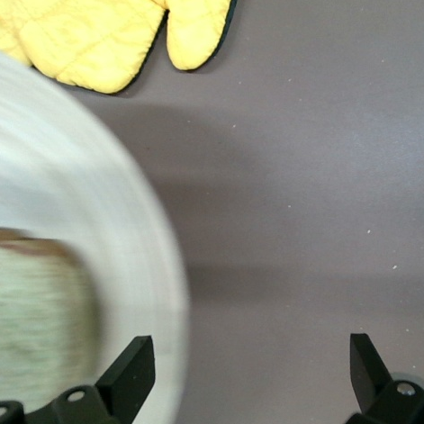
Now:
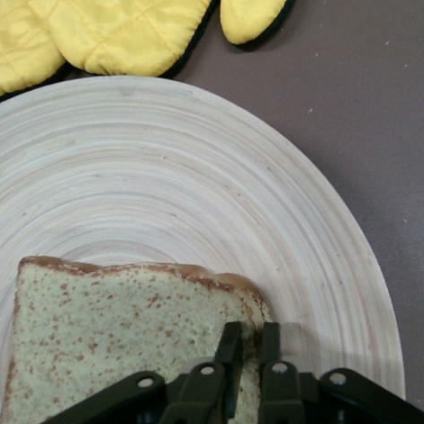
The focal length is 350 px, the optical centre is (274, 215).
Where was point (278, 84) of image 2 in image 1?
[211, 102]
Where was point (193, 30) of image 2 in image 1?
[144, 53]
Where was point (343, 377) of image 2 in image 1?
on the gripper
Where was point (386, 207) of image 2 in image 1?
[279, 196]
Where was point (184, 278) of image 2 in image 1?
moved
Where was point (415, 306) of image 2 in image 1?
[291, 255]
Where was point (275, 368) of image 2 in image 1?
on the gripper
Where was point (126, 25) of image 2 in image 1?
[90, 48]
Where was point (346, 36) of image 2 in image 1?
[261, 69]
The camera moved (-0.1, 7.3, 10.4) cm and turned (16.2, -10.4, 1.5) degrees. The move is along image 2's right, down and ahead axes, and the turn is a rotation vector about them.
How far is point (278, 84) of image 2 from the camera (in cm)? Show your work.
Match in image 1: (211, 102)
Lens distortion: small
With the camera's turn undone = (211, 102) rotated by (-16.2, 10.4, -1.5) degrees = (276, 207)
Parallax in y = 207 - 84 = 123 px
Pixels from centre = 207 - 215 = -8 px
Depth = (focal length · move down - pixels from centre · move ahead) / parallax = (350 · 7.3 - (-8) · 10.4) / 123 = (2555 - (-83.2)) / 123 = 2638.2 / 123 = 21.4 cm
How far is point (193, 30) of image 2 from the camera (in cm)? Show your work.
Match in image 1: (144, 53)
Lens distortion: small
With the camera's turn undone = (144, 53) rotated by (-16.2, 10.4, -1.5) degrees = (218, 169)
Parallax in y = 169 - 30 = 139 px
Pixels from centre = 169 - 215 = -46 px
Depth = (focal length · move down - pixels from centre · move ahead) / parallax = (350 · 7.3 - (-46) · 10.4) / 139 = (2555 - (-478.4)) / 139 = 3033.4 / 139 = 21.8 cm
